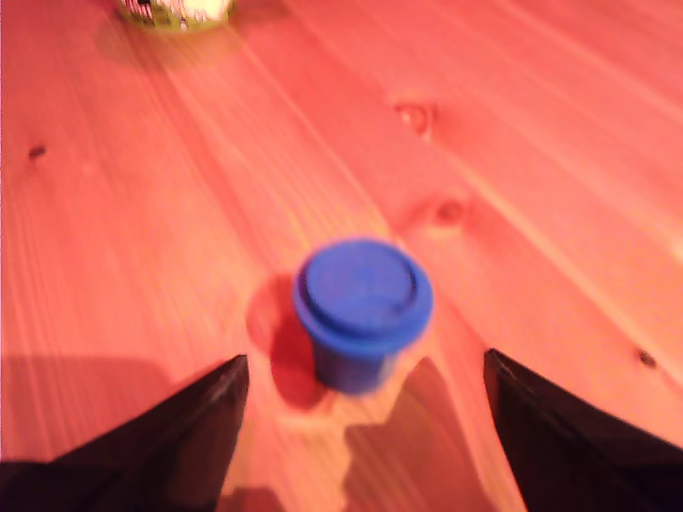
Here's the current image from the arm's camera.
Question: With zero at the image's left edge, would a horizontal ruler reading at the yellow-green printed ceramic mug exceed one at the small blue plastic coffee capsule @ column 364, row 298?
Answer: no

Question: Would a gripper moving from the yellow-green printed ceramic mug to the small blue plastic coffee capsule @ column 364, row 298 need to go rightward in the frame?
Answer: yes

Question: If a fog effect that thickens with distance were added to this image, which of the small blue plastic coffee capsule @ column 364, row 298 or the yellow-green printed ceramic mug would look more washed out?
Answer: the yellow-green printed ceramic mug

